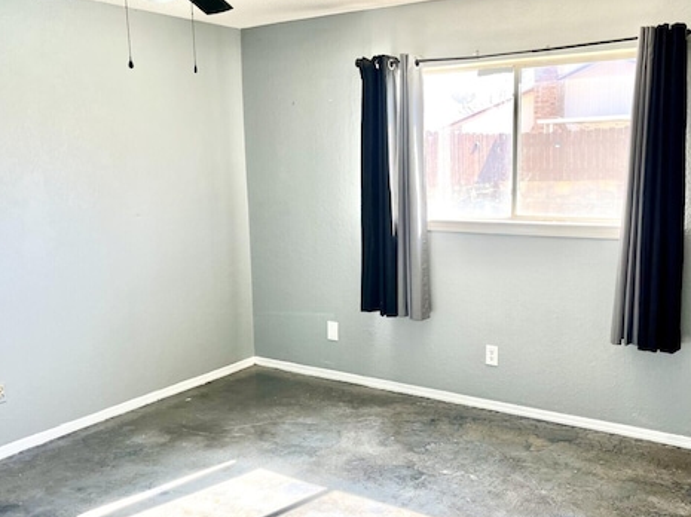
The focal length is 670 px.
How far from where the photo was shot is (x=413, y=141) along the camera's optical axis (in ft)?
12.4

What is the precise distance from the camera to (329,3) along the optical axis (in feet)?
12.5

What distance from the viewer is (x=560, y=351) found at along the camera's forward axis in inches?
140

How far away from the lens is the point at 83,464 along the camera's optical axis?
10.8 feet

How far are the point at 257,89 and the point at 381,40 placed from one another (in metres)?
0.98

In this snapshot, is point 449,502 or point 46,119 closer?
point 449,502

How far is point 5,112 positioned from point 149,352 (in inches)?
61.0

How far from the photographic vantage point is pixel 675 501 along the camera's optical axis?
8.92ft

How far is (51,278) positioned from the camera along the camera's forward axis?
11.8 ft

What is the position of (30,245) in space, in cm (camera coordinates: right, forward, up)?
(-158, 349, 6)

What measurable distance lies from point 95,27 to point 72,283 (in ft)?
4.52

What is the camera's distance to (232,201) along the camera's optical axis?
4.59 meters

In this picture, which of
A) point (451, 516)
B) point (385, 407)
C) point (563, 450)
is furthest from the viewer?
point (385, 407)

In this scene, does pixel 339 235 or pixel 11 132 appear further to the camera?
pixel 339 235

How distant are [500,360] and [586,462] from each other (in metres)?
0.80

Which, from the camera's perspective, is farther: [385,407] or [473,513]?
[385,407]

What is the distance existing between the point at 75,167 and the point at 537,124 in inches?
96.9

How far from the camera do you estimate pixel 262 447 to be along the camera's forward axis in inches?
134

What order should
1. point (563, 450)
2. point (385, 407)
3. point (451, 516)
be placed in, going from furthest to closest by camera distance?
point (385, 407) → point (563, 450) → point (451, 516)

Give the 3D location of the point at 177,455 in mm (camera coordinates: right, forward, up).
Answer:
(-825, 3368, -972)

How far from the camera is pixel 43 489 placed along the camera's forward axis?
3.06 metres

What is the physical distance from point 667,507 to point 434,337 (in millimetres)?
1629

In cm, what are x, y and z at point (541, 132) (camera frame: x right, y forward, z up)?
(104, 352, 67)
